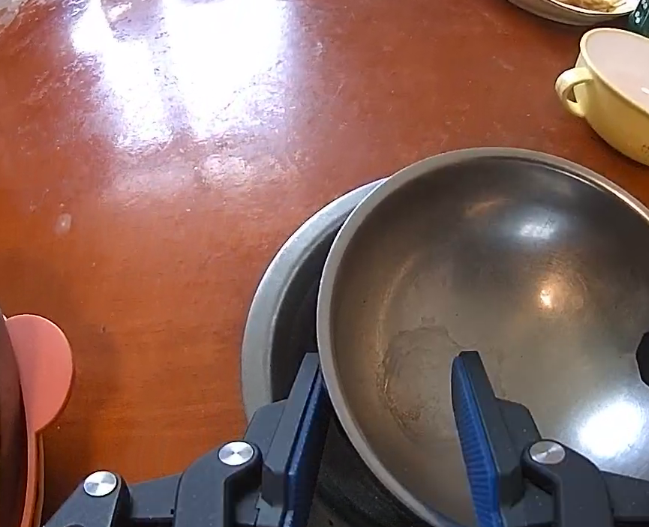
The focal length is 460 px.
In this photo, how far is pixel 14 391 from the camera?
12.5cm

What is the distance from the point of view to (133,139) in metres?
0.24

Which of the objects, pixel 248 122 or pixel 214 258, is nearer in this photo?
pixel 214 258

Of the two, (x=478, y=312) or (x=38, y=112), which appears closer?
(x=478, y=312)

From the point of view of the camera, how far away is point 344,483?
0.360 ft

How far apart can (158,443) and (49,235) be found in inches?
4.92

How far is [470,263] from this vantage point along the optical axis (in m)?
0.14

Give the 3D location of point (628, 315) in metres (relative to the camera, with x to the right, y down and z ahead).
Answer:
(0.099, 0.018, 0.126)

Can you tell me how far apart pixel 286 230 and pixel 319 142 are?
0.194ft

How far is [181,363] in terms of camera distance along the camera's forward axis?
17.3 cm

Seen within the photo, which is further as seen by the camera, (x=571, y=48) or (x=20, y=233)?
(x=571, y=48)

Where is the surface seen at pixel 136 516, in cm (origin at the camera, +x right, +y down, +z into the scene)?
(-3.6, 4.5, 6.9)

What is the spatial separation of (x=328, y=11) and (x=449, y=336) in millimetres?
289

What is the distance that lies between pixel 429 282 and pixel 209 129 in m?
0.16

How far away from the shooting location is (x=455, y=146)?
0.23 m

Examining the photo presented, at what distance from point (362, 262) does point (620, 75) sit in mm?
255

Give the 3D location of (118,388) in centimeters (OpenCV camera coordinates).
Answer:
(-8.3, 5.0, 16.6)

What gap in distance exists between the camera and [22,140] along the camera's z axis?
25.0 centimetres

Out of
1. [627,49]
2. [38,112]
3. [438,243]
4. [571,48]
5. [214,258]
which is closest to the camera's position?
[438,243]

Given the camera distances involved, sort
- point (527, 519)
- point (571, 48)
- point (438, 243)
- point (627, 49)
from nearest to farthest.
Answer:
1. point (527, 519)
2. point (438, 243)
3. point (627, 49)
4. point (571, 48)

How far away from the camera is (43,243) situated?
20.5cm

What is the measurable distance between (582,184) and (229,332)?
0.14m

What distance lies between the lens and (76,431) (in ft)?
0.51
